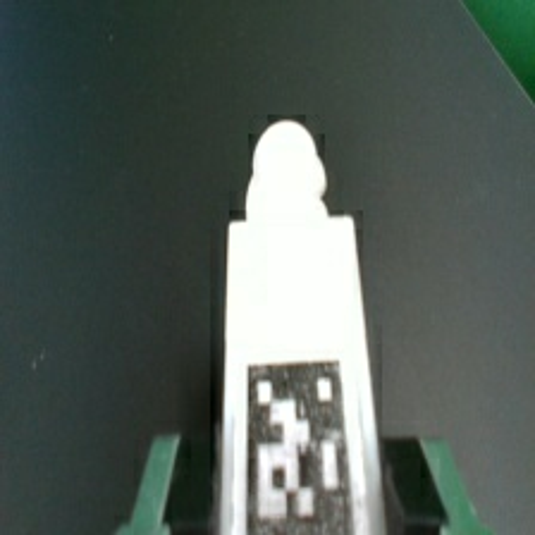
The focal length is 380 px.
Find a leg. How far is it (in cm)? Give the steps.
Position in the image: (292, 335)
Opposite edges: (225, 327), (364, 327)
Apparent size = 364 - 225 = 139 px
Physical size ≈ 2.9 cm
Depth = focal length * physical size / apparent size = 380 * 2.9 / 139 = 7.9 cm
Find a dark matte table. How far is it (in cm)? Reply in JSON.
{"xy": [96, 216], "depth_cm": 13.1}
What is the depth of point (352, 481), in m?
0.068
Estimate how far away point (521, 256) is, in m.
0.128
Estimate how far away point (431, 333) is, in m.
0.116
